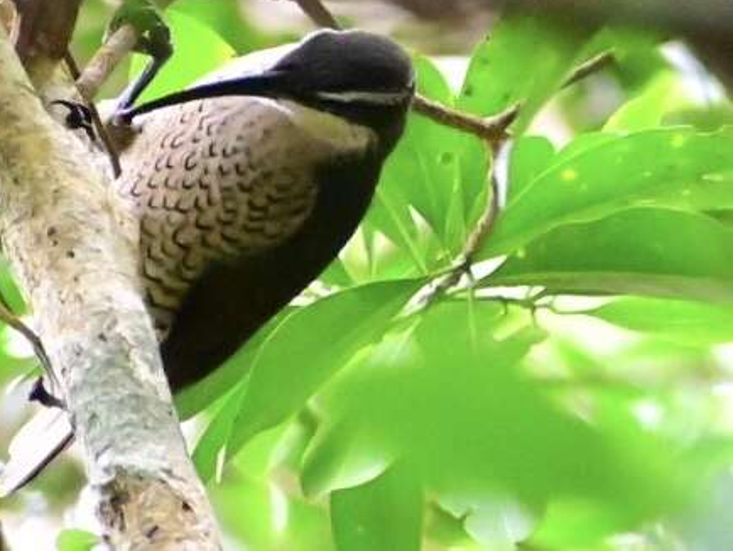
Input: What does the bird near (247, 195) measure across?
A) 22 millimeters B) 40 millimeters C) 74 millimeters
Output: C)
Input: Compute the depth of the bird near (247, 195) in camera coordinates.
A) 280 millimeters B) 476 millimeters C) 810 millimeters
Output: C)
